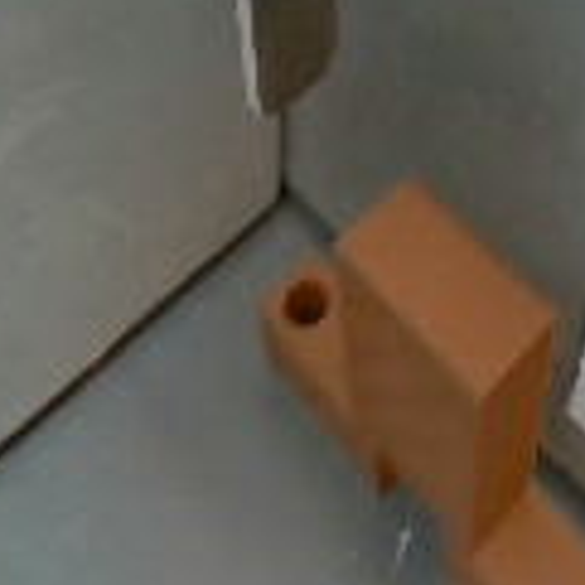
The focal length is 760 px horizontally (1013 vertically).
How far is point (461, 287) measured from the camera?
211 mm

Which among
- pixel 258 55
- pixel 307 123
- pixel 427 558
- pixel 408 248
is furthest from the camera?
pixel 307 123

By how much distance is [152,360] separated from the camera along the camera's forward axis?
347 millimetres

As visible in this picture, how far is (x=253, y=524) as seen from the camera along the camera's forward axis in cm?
29.7

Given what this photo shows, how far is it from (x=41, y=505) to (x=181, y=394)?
6.5cm

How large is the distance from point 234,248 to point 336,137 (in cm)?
6.3

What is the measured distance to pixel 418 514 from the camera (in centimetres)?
29.0

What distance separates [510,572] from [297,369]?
109 mm

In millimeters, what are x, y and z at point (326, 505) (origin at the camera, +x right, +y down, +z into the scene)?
(14, 63, 297)

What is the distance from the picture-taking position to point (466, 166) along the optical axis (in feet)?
1.04

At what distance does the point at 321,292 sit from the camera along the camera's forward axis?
1.048ft

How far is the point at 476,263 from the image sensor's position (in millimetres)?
214

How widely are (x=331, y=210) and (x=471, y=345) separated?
0.17 meters

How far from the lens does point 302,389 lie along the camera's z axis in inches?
12.38

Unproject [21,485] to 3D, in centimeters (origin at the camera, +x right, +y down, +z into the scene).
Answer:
(-11.0, 6.0, 32.2)

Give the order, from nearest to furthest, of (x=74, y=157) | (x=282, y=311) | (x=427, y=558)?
(x=427, y=558)
(x=282, y=311)
(x=74, y=157)

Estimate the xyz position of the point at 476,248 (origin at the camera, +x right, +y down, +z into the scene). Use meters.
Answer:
(0.054, -0.009, 0.217)

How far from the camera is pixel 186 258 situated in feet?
1.18

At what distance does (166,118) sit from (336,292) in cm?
10.4

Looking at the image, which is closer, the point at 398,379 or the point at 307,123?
the point at 398,379

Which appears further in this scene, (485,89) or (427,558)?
(485,89)

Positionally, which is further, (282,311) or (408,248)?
(282,311)

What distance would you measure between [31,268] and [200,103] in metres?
0.09
